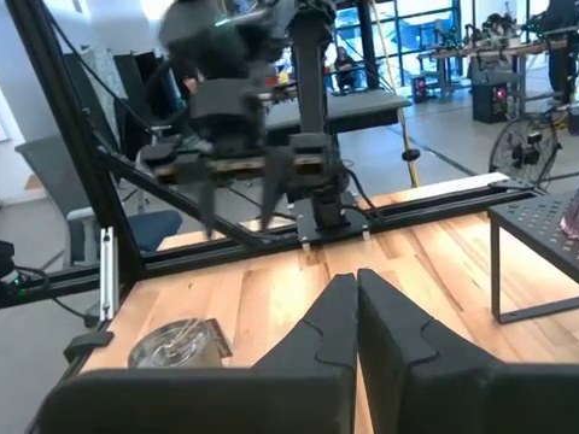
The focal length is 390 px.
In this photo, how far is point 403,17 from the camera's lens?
4.778 m

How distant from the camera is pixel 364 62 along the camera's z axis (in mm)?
1534

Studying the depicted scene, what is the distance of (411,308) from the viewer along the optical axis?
0.078m

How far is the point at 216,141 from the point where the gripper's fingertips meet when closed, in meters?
0.295

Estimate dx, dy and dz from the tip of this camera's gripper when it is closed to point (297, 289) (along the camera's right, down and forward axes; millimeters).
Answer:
(-7, 88, 467)

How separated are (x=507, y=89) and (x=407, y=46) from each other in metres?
1.362

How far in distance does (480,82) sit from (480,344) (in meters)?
5.127

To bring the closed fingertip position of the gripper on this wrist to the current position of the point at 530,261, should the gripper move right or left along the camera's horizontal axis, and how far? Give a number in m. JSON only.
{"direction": "right", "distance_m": 0.313}

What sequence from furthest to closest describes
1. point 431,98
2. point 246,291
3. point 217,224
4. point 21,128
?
point 431,98
point 21,128
point 217,224
point 246,291

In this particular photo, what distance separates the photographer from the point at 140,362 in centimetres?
35.6

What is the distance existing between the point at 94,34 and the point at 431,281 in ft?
18.358

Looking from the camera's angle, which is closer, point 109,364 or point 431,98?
point 109,364

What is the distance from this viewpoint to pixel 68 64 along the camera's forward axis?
0.602m

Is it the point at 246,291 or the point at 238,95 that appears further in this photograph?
the point at 246,291

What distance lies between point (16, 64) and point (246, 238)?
16.300 ft

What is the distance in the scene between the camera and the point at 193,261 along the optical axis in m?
0.708

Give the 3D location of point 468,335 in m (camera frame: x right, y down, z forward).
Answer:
(0.198, 0.132, 0.415)

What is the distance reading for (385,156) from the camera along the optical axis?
430.0 cm

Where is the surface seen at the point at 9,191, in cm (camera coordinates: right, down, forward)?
(-331.7, -30.6, 489.1)

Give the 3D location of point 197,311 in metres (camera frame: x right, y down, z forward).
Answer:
(-0.132, 0.138, 0.579)

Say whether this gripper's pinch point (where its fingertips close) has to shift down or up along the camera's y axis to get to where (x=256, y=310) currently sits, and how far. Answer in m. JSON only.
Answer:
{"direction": "down", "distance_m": 0.111}

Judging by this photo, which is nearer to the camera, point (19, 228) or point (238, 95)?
point (238, 95)

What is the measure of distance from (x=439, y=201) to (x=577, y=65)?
424.4 cm

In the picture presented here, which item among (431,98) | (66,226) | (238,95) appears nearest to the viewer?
(238,95)

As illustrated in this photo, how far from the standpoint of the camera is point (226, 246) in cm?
73.6

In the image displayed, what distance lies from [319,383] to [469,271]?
552 millimetres

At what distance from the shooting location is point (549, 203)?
0.362 metres
